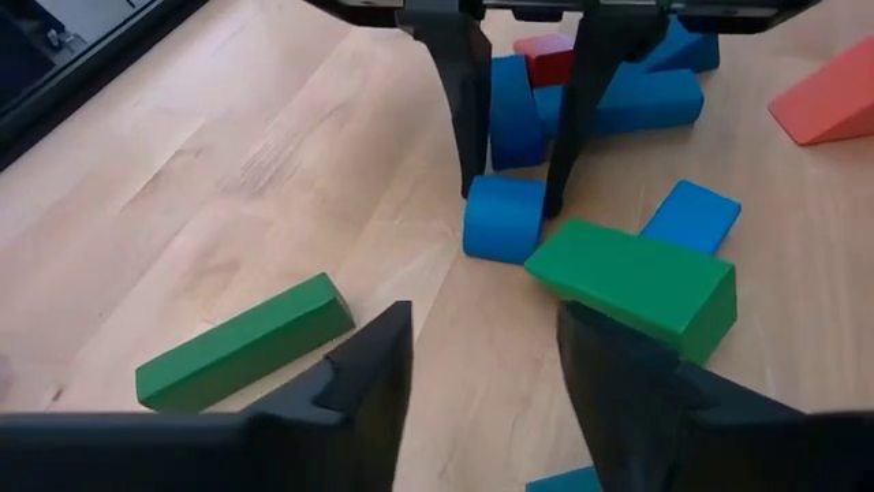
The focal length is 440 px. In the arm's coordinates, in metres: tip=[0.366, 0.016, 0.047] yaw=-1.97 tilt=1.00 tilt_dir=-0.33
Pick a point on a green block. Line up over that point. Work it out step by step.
Green block: at (280, 330)
Where the gripper would land: (487, 401)
Gap right in the image: about -0.072 m
Gap up in the image: about 0.021 m
Image right, in the arm's axes = (cos(yaw), sin(yaw)) = (cos(-1.97), sin(-1.97)) = (-0.389, -0.921)
Image up, in the arm's axes = (-sin(yaw), cos(yaw)) = (0.921, -0.389)
Move = gap right * image right + gap up * image up = -0.072 * (-0.389, -0.921) + 0.021 * (0.921, -0.389) = (0.047, 0.058) m
New position = tip + move = (0.366, 0.016) + (0.047, 0.058) = (0.413, 0.074) m
Distance to move = sqrt(0.047^2 + 0.058^2) = 0.075 m
Lined up before moving (within 0.02 m)? 0.075 >= 0.02, so no
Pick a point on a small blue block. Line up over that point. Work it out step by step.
Small blue block: at (505, 200)
Where the gripper would land: (487, 401)
Gap right in the image: about 0.012 m
Gap up in the image: about 0.074 m
Image right, in the arm's axes = (cos(yaw), sin(yaw)) = (cos(-1.97), sin(-1.97)) = (-0.389, -0.921)
Image up, in the arm's axes = (-sin(yaw), cos(yaw)) = (0.921, -0.389)
Move = gap right * image right + gap up * image up = 0.012 * (-0.389, -0.921) + 0.074 * (0.921, -0.389) = (0.063, -0.040) m
New position = tip + move = (0.366, 0.016) + (0.063, -0.040) = (0.429, -0.024) m
Distance to move = sqrt(0.063^2 + (-0.040)^2) = 0.075 m
Lined up before moving (within 0.02 m)? 0.075 >= 0.02, so no
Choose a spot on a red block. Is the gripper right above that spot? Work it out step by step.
Red block: at (548, 49)
Where the gripper would land: (487, 401)
Gap right in the image: about 0.042 m
Gap up in the image: about 0.166 m
Image right, in the arm's axes = (cos(yaw), sin(yaw)) = (cos(-1.97), sin(-1.97)) = (-0.389, -0.921)
Image up, in the arm's axes = (-sin(yaw), cos(yaw)) = (0.921, -0.389)
Move = gap right * image right + gap up * image up = 0.042 * (-0.389, -0.921) + 0.166 * (0.921, -0.389) = (0.137, -0.103) m
New position = tip + move = (0.366, 0.016) + (0.137, -0.103) = (0.503, -0.087) m
Distance to move = sqrt(0.137^2 + (-0.103)^2) = 0.171 m
Lined up (within 0.02 m)? 0.171 >= 0.02, so no
